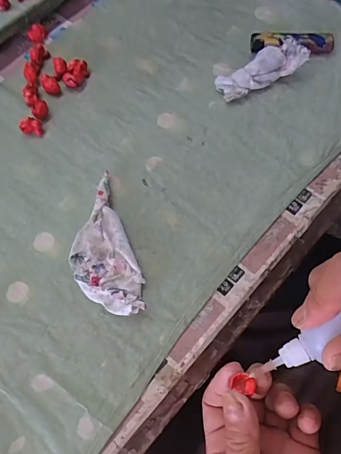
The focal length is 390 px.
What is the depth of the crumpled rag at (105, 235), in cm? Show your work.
Endpoints: (100, 180), (144, 310)
Real span ≈ 11.1 cm
Apparent span = √((144 − 100)² + (310 − 180)²) = 137 px
Depth = focal length × real span / apparent span = 390 × 11.1 / 137 = 31.6 cm
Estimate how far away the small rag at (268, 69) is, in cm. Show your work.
Endpoints: (218, 91), (305, 47)
Real span ≈ 8.9 cm
Apparent span = √((305 − 218)² + (91 − 47)²) = 97 px
Depth = focal length × real span / apparent span = 390 × 8.9 / 97 = 35.8 cm
